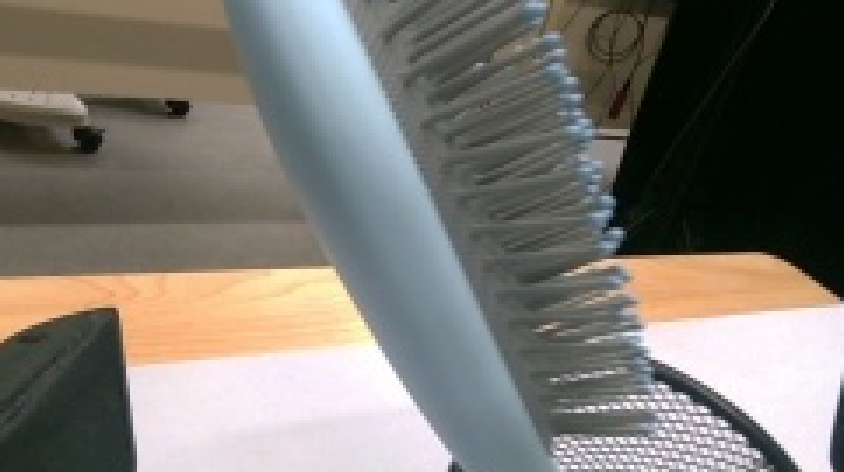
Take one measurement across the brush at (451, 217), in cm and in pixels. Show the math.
Actual size ≈ 3.7 cm
Edges: (337, 265), (589, 161)
Size in pixels = √((589 − 337)² + (265 − 161)²) = 273 px
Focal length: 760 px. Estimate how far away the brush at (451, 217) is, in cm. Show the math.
Depth = focal length × actual size ÷ size in pixels = 760 × 3.7 ÷ 273 = 10.3 cm
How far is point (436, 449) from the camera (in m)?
0.307
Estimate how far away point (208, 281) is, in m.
0.401
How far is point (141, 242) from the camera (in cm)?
148.3
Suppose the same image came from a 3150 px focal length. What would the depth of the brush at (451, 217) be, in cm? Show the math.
Depth = focal length × actual size ÷ size in pixels = 3150 × 3.7 ÷ 273 = 42.7 cm
